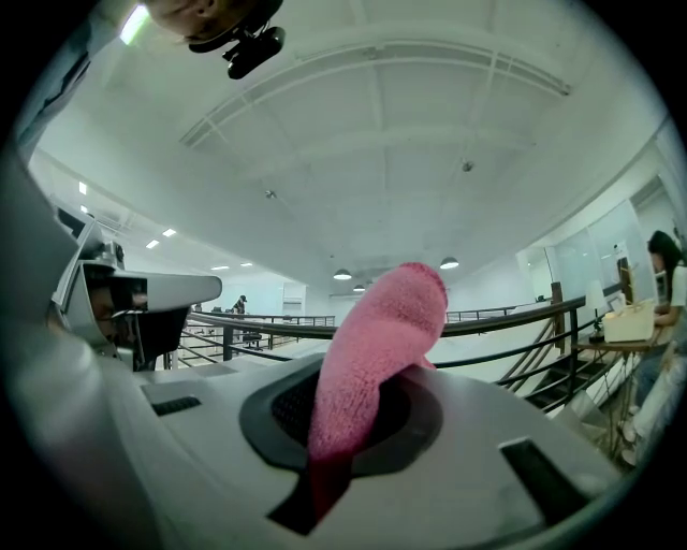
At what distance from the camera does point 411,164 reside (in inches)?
100.50

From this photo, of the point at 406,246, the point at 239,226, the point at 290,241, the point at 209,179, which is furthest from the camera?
the point at 406,246

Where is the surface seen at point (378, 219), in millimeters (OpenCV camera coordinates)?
(978, -1394, 4275)

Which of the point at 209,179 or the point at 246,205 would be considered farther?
the point at 246,205

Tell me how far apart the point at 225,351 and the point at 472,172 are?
15.415 ft

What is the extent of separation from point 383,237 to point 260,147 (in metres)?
4.168

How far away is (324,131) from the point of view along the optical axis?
78.79 inches

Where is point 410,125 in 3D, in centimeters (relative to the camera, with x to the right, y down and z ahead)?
(99.1, -212.4, 178.9)

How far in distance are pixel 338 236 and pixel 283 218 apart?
1815mm

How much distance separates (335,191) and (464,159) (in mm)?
2660

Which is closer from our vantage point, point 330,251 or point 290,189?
point 290,189

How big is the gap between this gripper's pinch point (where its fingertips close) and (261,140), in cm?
314.6

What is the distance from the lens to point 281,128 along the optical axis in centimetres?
187.8

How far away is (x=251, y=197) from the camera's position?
3.098m

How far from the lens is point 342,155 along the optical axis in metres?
2.450

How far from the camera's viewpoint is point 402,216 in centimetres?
406.9

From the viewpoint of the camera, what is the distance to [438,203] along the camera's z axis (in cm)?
344.1

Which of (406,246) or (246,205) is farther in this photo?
(406,246)

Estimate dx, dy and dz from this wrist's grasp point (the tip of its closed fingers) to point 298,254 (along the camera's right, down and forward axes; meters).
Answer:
(-1.443, -0.598, 5.139)

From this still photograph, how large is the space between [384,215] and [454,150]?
7.362ft

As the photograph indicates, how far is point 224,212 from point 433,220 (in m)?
5.032

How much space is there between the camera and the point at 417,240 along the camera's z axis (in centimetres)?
514.9

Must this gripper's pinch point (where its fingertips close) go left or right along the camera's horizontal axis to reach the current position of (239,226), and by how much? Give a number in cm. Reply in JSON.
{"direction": "left", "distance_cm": 216.7}

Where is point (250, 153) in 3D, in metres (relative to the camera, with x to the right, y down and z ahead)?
(-1.589, -2.029, 2.213)

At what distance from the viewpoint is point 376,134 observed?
6.640 ft

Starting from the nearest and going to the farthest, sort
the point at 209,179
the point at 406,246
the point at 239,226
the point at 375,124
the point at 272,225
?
the point at 375,124 → the point at 209,179 → the point at 239,226 → the point at 272,225 → the point at 406,246
